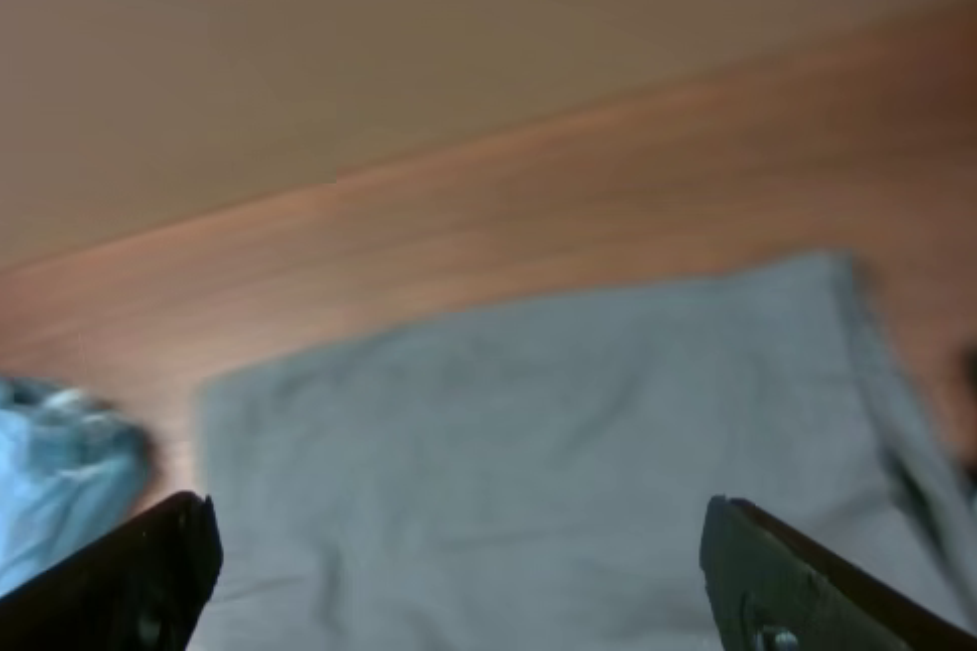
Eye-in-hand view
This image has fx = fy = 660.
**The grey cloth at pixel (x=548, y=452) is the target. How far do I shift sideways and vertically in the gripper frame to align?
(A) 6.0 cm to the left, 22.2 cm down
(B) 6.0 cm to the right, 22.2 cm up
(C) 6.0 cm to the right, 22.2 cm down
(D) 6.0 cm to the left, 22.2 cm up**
(C)

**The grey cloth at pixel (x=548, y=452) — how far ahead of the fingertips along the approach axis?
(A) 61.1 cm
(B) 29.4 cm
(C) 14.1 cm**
(B)

